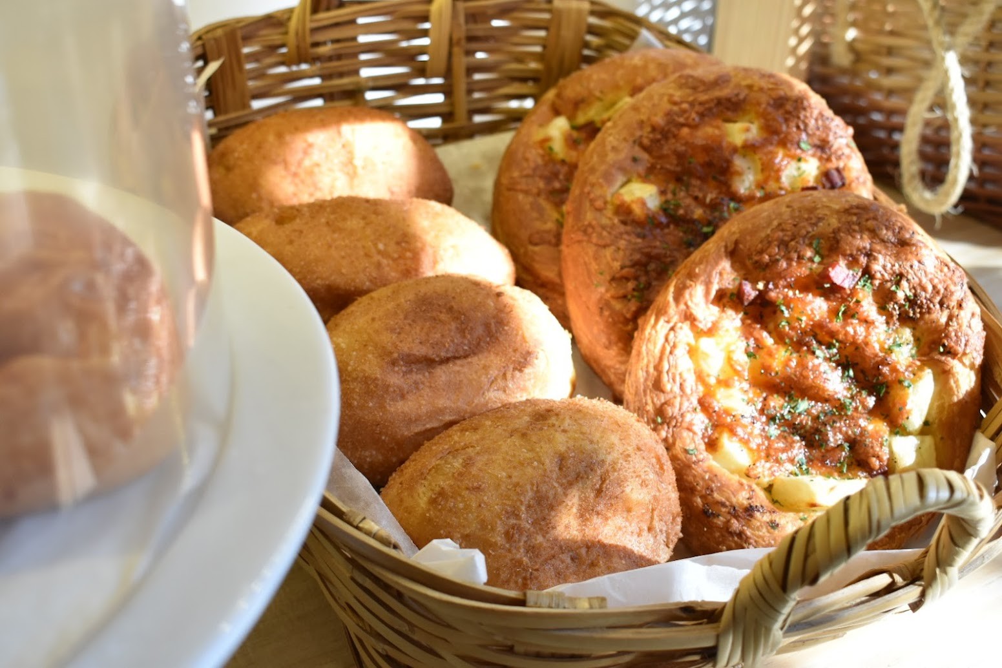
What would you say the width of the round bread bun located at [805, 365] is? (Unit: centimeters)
10.7 cm.
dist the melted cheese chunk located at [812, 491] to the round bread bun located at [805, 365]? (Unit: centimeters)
3.9 cm.
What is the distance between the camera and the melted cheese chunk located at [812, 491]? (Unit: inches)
15.7 in.
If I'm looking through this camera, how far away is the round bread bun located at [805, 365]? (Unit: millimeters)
413 mm.
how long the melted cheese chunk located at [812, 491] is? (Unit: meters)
0.027 m.
